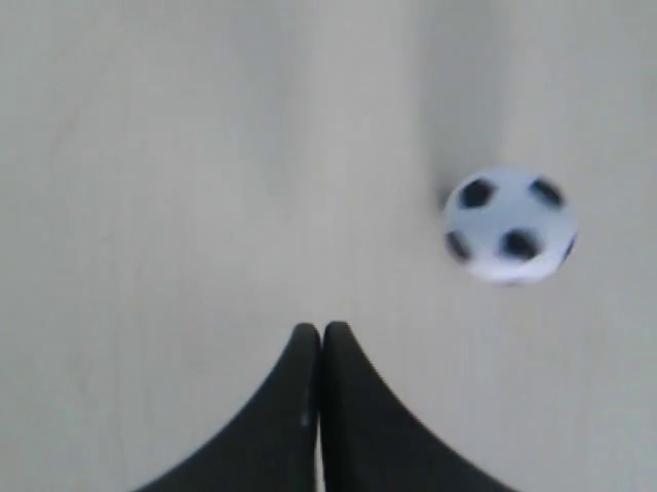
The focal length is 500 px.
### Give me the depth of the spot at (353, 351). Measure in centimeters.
Approximately 10.0 cm.

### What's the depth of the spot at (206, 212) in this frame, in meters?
The spot at (206, 212) sits about 0.132 m away.

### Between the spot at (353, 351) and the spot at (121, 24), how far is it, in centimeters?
It comes to 9.2 cm.

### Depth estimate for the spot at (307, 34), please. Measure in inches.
Roughly 5.4 in.

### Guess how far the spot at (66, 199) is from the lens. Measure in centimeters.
The depth is 11.9 cm.

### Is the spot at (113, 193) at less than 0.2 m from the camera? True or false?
True

